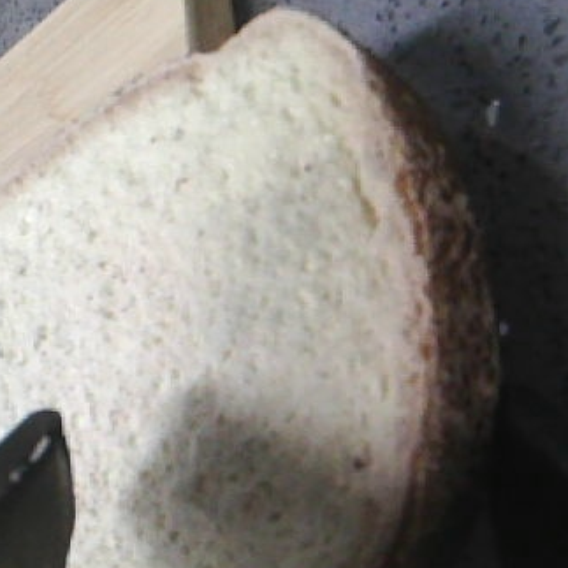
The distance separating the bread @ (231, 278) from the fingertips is 30 millimetres.
